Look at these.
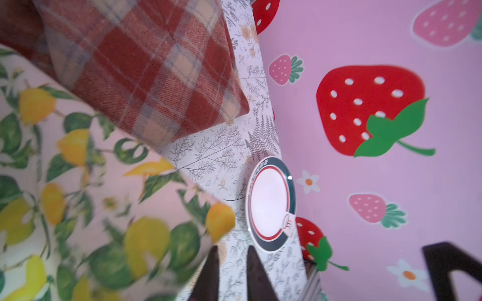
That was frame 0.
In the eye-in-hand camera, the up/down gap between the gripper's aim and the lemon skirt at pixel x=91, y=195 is 0.026 m up.
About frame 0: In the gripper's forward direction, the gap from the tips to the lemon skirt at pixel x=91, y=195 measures 0.017 m.
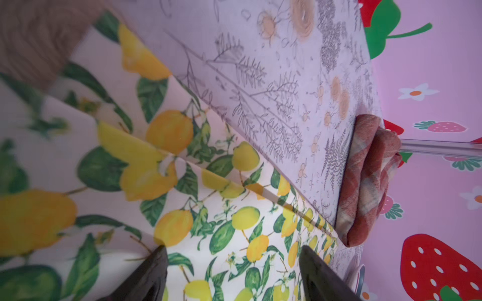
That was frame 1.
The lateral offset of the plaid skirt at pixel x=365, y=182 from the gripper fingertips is 0.229 m right.
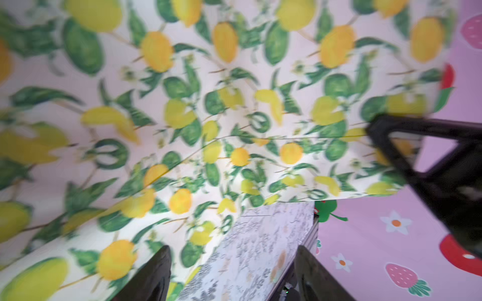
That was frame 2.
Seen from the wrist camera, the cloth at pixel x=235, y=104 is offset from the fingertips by 0.003 m right.
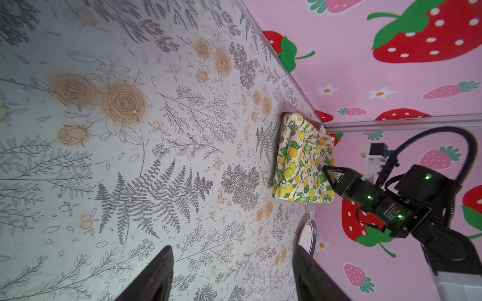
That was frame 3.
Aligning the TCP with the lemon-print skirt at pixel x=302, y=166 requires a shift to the right.
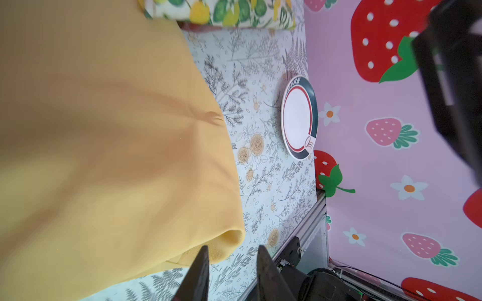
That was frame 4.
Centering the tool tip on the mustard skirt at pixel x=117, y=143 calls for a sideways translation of 0.096 m left.
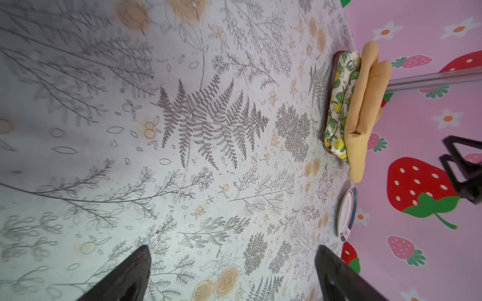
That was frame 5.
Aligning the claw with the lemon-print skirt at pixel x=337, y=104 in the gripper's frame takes 0.219 m right and 0.025 m up.
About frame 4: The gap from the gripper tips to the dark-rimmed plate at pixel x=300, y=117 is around 0.385 m.
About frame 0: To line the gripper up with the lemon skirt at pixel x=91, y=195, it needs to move 0.081 m left.
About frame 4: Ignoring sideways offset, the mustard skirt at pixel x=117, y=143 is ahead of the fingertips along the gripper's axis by 0.071 m.
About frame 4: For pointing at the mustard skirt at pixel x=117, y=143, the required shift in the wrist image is up.
